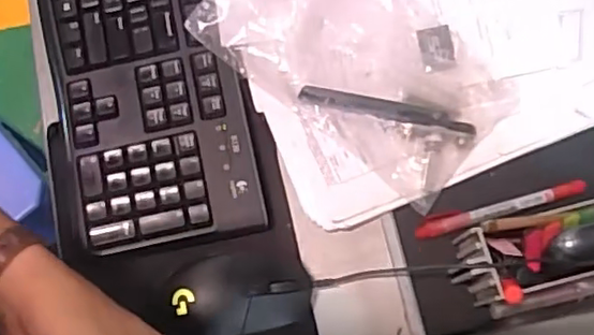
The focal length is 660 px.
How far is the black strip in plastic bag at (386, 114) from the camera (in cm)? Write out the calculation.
Edges: (298, 92), (475, 127)
Actual size parallel to the image plane ≈ 13.7 cm
Size in the image = sqrt((475 - 298)^2 + (127 - 92)^2) = 180 px
Depth = focal length * actual size / size in the image = 660 * 13.7 / 180 = 50.2 cm
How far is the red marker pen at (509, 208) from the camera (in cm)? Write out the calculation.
Edges: (414, 232), (587, 188)
Actual size parallel to the image plane ≈ 13.4 cm
Size in the image = sqrt((587 - 414)^2 + (232 - 188)^2) = 179 px
Depth = focal length * actual size / size in the image = 660 * 13.4 / 179 = 49.4 cm
